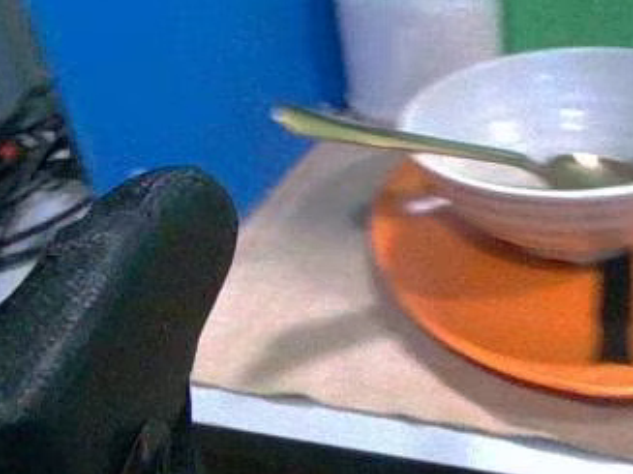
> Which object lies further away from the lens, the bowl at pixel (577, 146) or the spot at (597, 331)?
The bowl at pixel (577, 146).
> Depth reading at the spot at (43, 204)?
469 mm.
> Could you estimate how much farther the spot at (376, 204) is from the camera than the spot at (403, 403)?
88 mm.
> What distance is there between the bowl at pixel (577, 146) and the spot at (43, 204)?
299 mm.
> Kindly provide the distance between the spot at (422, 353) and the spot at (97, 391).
245 mm.
